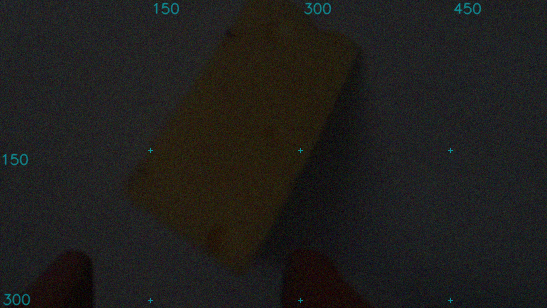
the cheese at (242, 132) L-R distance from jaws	1.2 centimeters to the right.
